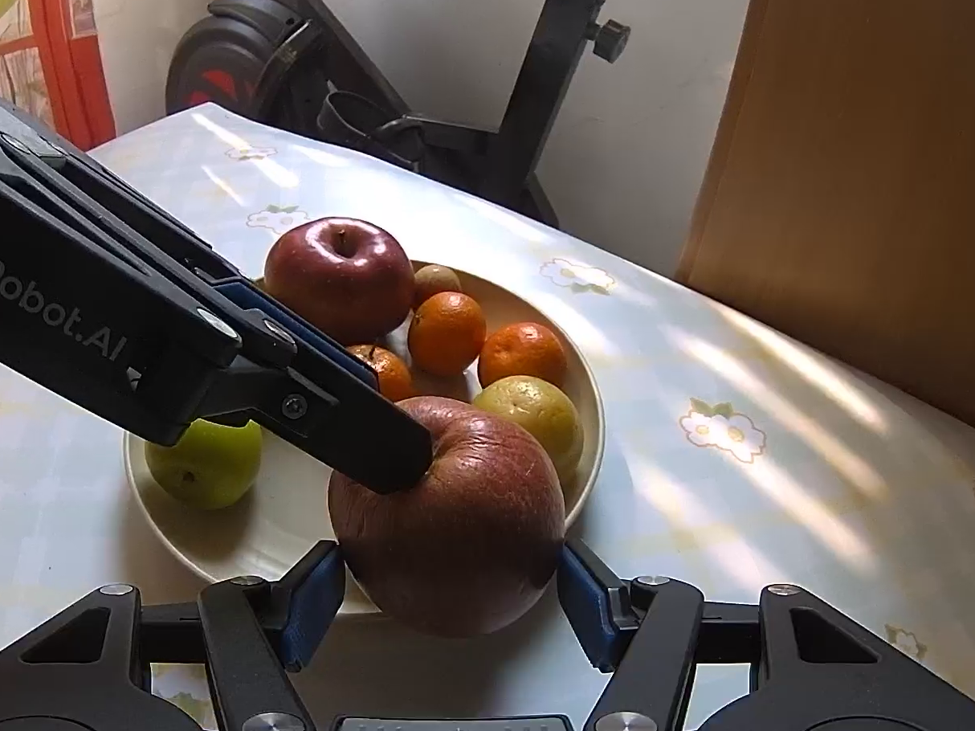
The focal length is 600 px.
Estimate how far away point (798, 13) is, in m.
0.242
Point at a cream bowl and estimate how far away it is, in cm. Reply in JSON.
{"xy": [588, 436], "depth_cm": 23.7}
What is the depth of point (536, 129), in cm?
71.6
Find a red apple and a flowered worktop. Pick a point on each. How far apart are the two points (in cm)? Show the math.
Red apple: pixel (340, 279), depth: about 25.0 cm
Flowered worktop: pixel (760, 364), depth: about 31.5 cm
Gap in the image plane: about 22.8 cm
Depth gap = 31.5 - 25.0 = 6.5 cm
Distance = sqrt(gap in the image plane^2 + depth gap^2) = sqrt(22.8^2 + 6.5^2) = 23.7 cm
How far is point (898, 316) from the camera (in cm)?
31.4
